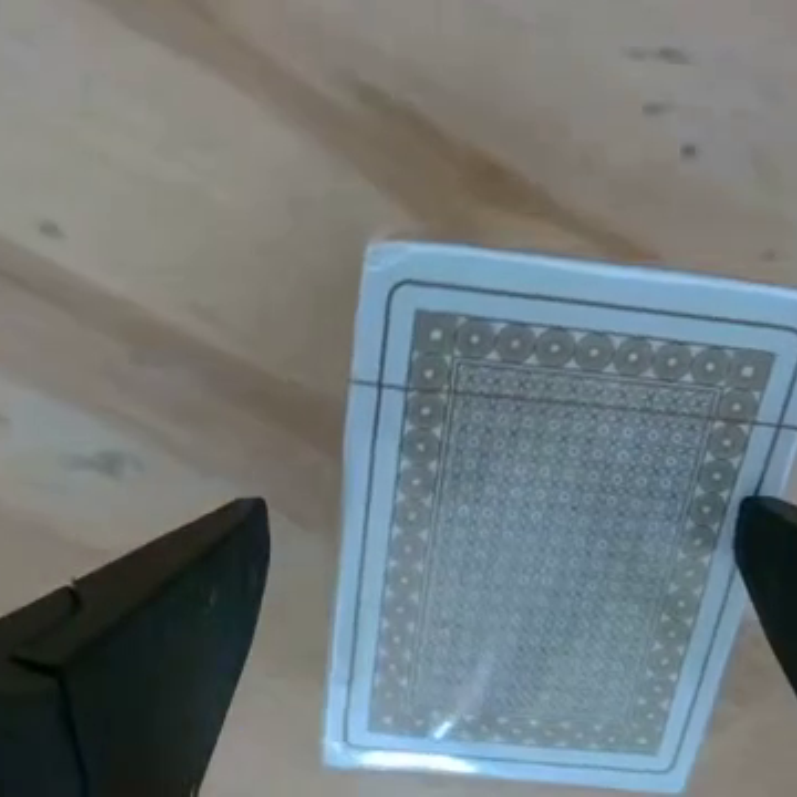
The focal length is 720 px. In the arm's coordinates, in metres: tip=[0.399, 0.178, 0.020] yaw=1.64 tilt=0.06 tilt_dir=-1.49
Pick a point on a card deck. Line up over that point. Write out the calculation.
Card deck: pixel (574, 521)
Where the gripper would land: (502, 521)
Error right in the picture ≈ 0.011 m
Error up in the picture ≈ 0.000 m
Picture right, in the arm's axes = (cos(yaw), sin(yaw)) = (cos(1.64), sin(1.64)) = (-0.069, 0.998)
Picture up, in the arm's axes = (-sin(yaw), cos(yaw)) = (-0.998, -0.069)
Move = error right * picture right + error up * picture up = 0.011 * (-0.069, 0.998) + 0.000 * (-0.998, -0.069) = (-0.001, 0.011) m
Target = tip + move = (0.399, 0.178) + (-0.001, 0.011) = (0.398, 0.189) m
Distance to move = sqrt((-0.001)^2 + 0.011^2) = 0.011 m
Lined up before moving (within 0.02 m)? 0.011 < 0.02, so yes
